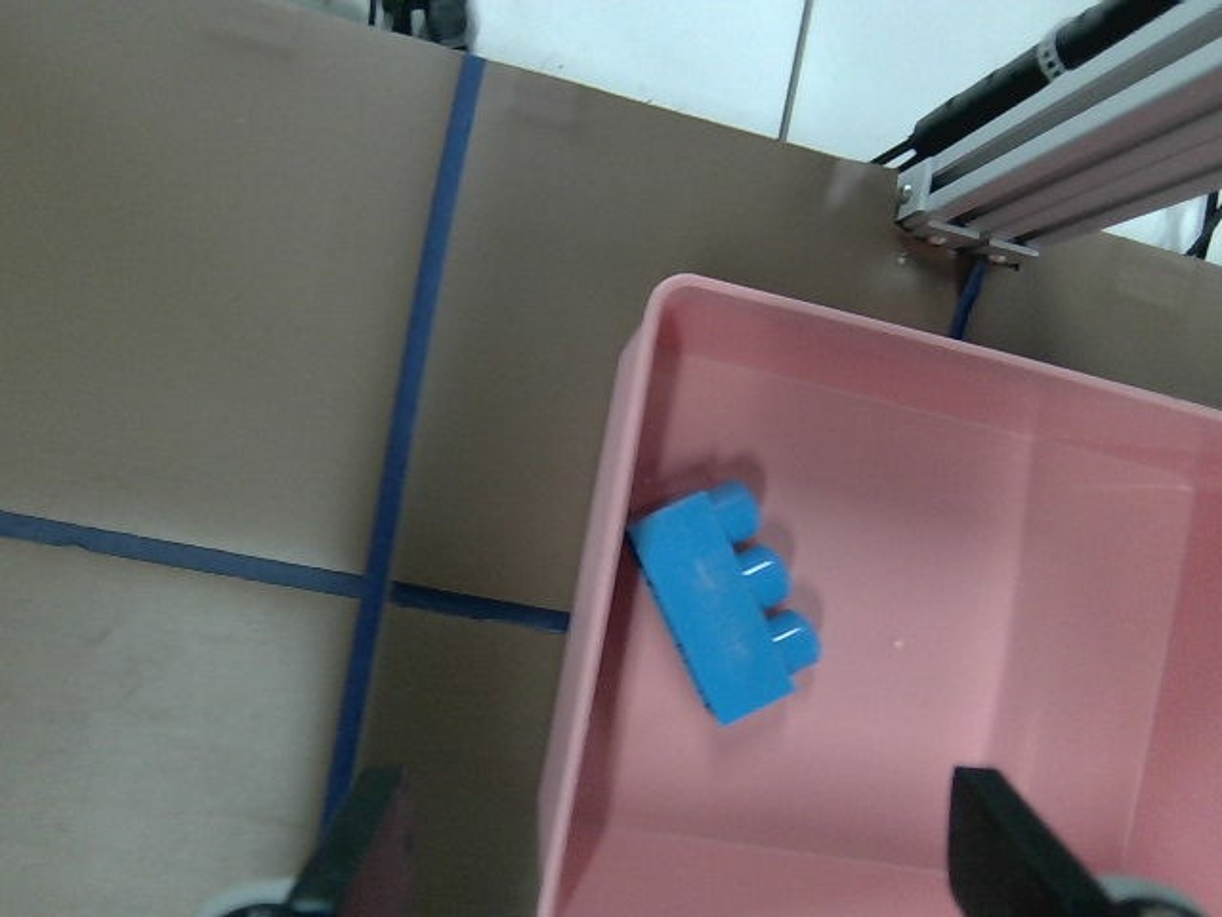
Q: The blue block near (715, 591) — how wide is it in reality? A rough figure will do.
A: Close to 6 cm.
